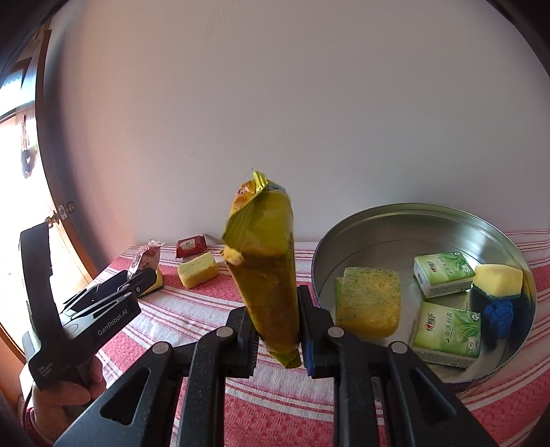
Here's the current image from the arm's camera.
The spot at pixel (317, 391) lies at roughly 14.4 cm from the camera.
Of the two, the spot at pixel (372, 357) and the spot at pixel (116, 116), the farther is the spot at pixel (116, 116).
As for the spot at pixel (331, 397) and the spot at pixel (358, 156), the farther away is the spot at pixel (358, 156).
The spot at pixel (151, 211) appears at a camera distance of 47.1 cm.
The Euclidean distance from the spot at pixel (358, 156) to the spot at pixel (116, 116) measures 56.7 cm.
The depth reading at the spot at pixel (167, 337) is 22.7 cm.
